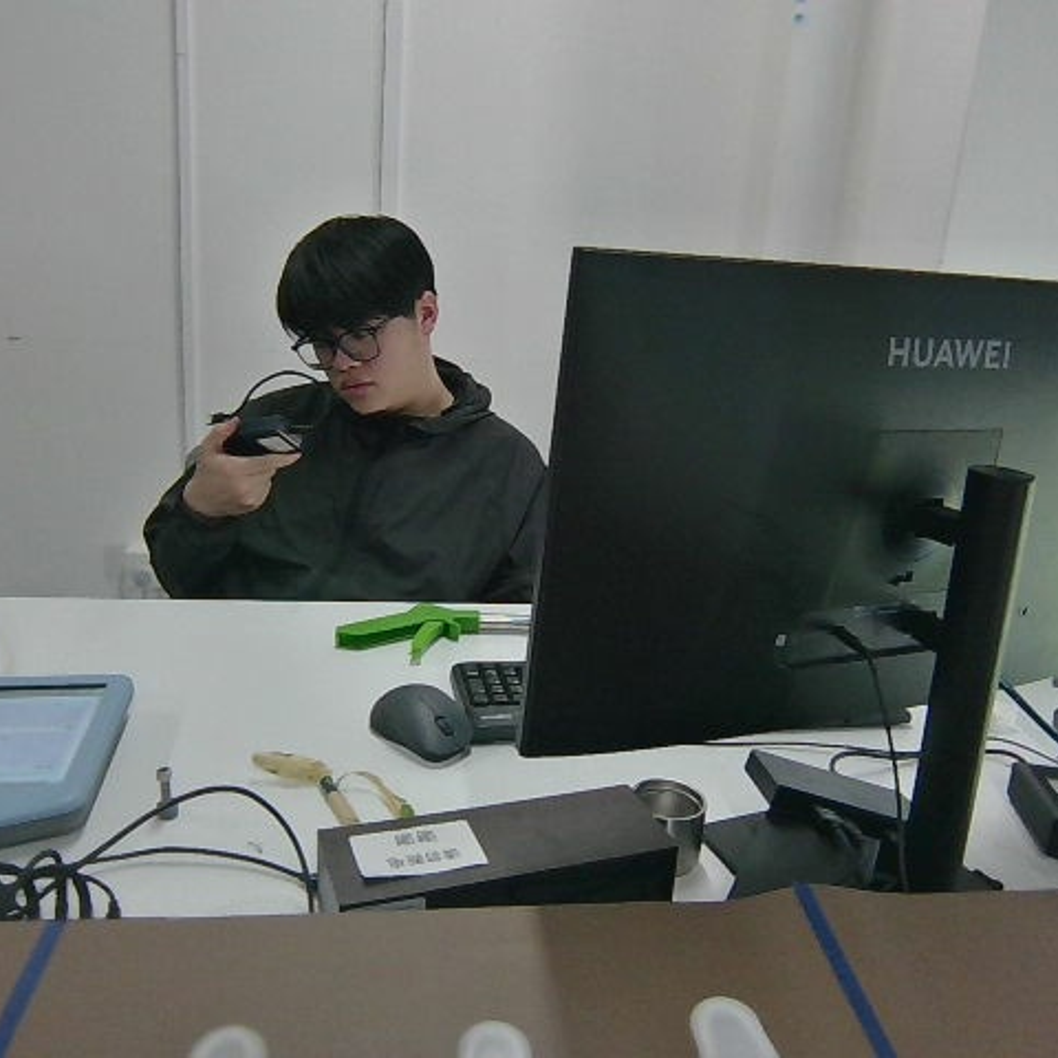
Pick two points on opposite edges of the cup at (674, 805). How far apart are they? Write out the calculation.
Actual span ≈ 6.0 cm
Edges: (662, 779), (698, 854)
Apparent span = √((698 - 662)² + (854 - 779)²) = 83 px
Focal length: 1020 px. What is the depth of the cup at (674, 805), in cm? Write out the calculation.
Distance = focal length × actual span / apparent span = 1020 × 6.0 / 83 = 73.7 cm
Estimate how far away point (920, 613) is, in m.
0.721
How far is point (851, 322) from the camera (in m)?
0.612
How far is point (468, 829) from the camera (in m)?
0.678
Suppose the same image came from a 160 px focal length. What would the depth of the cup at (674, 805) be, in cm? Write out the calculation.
Distance = focal length × actual span / apparent span = 160 × 6.0 / 83 = 11.6 cm
